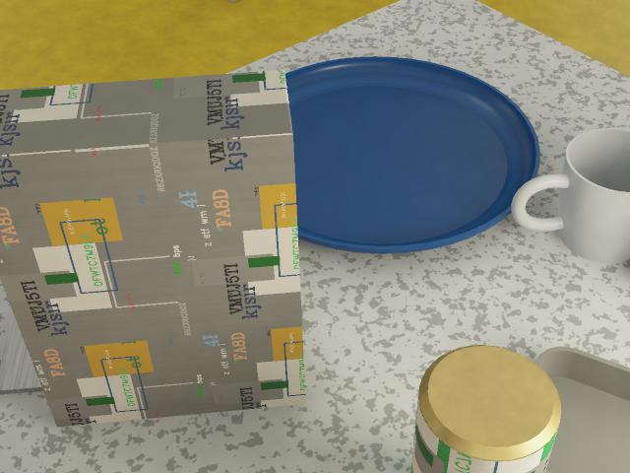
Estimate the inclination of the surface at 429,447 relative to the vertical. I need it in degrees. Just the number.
0

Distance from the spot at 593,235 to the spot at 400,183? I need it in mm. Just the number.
159

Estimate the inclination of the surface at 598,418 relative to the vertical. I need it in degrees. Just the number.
90

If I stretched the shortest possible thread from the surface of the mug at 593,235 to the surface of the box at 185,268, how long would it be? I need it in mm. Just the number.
176

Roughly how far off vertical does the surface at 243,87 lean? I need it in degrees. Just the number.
90

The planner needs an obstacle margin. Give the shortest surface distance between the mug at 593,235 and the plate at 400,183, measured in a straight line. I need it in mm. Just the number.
9

